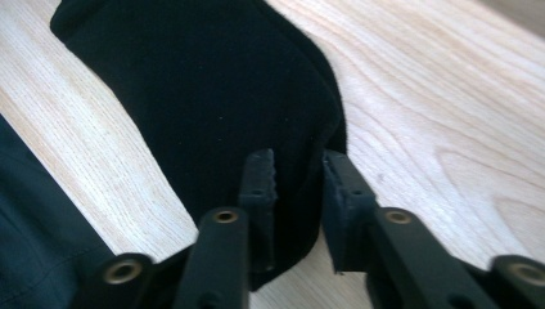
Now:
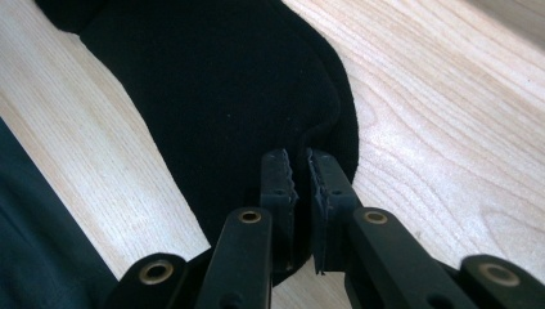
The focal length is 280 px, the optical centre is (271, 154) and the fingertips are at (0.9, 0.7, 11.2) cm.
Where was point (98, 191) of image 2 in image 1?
[92, 172]
